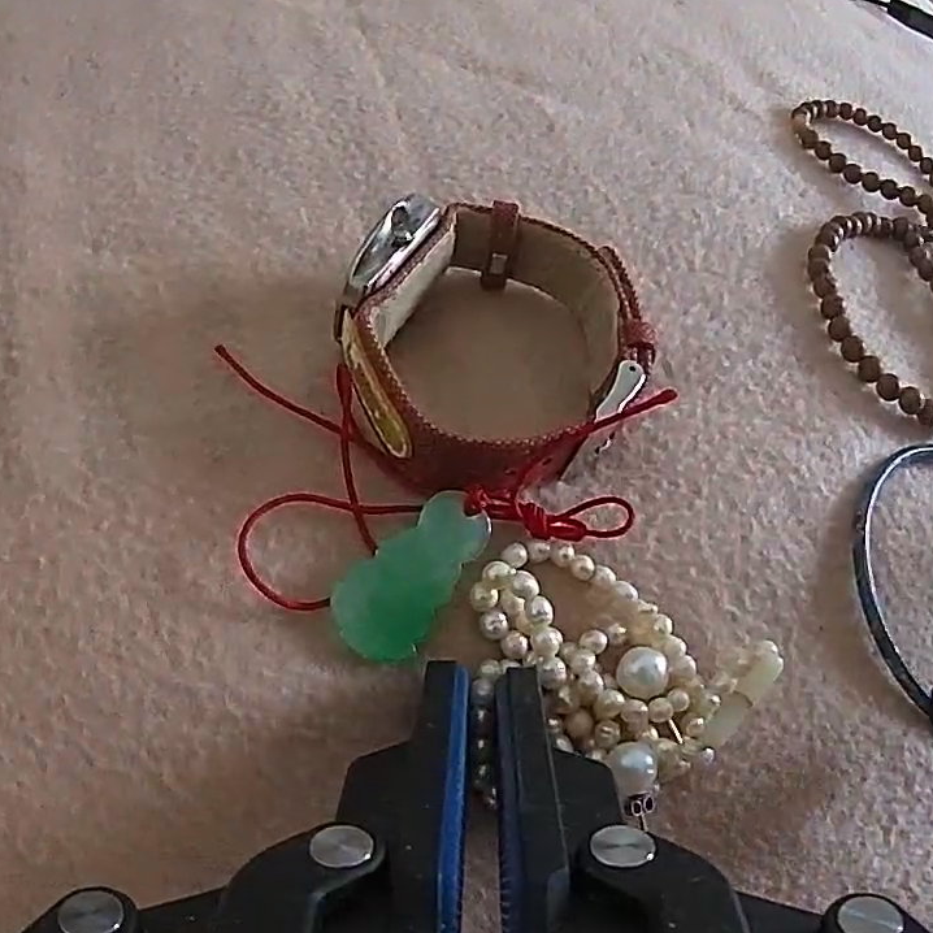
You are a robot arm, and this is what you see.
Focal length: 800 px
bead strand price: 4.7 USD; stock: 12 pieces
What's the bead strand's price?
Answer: The bead strand costs 4.7 USD.
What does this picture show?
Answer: A gripper is poised over a pale fuzzy cloth with a watch and several pieces of jewelry lying on it.
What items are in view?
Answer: A watch, a green pendant on a cord, pearl-like beads, brown bead strands, a dark shiny ring-shaped band and a gripper.
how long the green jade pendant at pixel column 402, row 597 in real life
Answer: 31 mm
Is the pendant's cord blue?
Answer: No, it's red.
